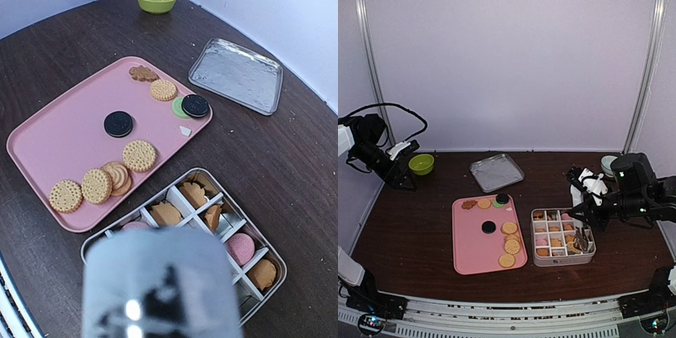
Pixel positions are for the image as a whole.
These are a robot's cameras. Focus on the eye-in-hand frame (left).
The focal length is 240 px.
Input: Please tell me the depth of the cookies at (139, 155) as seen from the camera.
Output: ~13.2in
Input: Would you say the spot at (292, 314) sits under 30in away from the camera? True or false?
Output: true
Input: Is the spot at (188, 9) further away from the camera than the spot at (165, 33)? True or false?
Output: true
